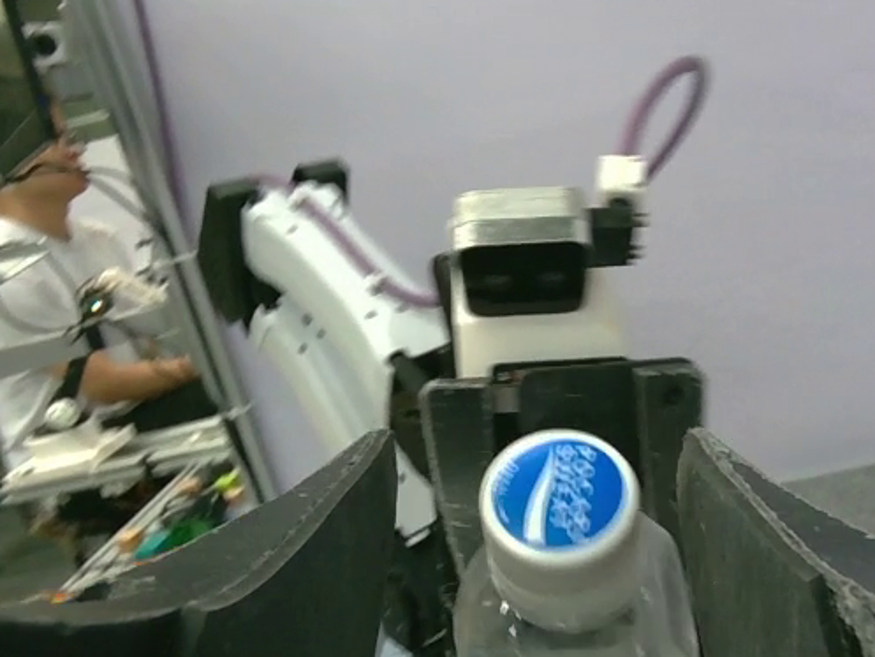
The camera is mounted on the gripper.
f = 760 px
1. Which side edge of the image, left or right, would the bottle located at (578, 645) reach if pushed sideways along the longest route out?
Left.
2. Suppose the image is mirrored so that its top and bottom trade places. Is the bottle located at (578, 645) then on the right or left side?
Right.
